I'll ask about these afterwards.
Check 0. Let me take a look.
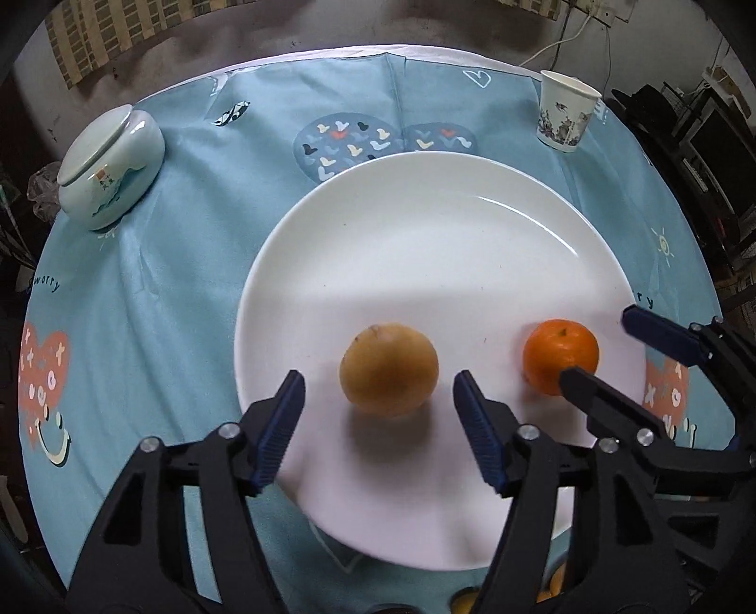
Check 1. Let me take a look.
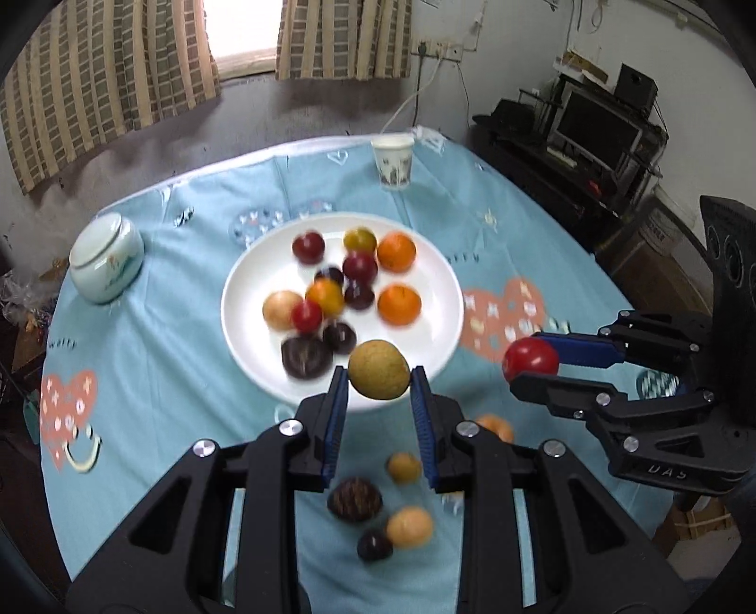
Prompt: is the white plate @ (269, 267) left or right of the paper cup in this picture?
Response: left

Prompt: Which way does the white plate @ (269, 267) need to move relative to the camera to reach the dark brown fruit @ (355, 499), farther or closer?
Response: closer

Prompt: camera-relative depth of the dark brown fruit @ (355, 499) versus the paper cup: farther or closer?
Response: closer

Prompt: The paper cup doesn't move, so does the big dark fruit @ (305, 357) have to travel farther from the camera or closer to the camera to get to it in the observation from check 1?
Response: farther

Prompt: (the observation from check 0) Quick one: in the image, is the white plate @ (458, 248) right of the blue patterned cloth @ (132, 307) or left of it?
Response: right

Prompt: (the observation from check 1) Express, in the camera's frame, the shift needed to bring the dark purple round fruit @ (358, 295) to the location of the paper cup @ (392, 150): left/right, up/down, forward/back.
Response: right 4.3 centimeters, then up 23.0 centimeters, then forward 11.6 centimeters

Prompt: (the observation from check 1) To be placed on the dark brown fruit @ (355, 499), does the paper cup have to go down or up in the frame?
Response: down

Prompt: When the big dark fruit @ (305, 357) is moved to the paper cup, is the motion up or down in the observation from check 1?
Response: up

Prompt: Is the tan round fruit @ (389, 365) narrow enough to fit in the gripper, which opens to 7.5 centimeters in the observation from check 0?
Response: yes

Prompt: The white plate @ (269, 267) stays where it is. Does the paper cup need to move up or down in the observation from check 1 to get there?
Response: down

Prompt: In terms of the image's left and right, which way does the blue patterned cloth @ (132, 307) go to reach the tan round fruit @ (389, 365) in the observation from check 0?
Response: right

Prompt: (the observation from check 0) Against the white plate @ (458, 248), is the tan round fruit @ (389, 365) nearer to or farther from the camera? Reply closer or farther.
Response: closer

